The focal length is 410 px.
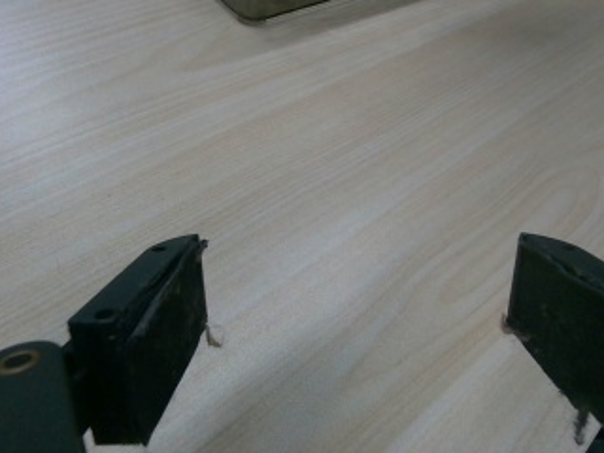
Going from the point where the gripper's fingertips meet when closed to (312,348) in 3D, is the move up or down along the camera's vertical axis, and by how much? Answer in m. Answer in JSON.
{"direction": "down", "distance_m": 0.035}

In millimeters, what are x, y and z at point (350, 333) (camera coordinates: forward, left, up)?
(148, -18, -39)

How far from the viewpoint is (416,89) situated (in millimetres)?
232

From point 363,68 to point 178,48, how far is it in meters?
0.106

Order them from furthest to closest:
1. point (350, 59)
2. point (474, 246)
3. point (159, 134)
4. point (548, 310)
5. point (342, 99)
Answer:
point (350, 59)
point (342, 99)
point (159, 134)
point (474, 246)
point (548, 310)

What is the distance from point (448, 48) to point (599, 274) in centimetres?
23.0

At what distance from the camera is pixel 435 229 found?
17.7 cm

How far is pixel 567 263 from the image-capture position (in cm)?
7.8

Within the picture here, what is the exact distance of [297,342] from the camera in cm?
14.4

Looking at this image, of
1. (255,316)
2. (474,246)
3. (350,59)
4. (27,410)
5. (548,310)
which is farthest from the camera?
(350,59)

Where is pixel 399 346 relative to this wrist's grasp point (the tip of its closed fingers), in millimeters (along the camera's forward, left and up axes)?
(33, -19, -36)

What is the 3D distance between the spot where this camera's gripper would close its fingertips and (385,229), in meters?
0.066

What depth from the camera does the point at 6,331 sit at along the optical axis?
138 mm

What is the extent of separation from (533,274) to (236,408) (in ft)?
0.315

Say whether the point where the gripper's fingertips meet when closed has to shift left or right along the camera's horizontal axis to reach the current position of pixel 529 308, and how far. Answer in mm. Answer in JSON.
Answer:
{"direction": "right", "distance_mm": 35}

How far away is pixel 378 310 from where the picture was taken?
15.3cm

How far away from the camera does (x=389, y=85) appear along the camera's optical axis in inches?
9.14

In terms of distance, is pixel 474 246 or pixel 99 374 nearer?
pixel 99 374

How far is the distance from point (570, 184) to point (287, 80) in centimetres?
15.9

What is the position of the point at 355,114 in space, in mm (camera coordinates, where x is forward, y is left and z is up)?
(216, -29, 59)

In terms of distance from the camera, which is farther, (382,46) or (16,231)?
(382,46)

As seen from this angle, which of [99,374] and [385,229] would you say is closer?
[99,374]

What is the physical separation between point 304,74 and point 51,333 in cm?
17.3

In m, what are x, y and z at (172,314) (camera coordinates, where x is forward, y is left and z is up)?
(0.081, 0.025, -0.017)

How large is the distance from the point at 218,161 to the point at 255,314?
0.076 meters

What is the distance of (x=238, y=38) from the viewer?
0.243 metres

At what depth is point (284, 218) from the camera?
0.571ft
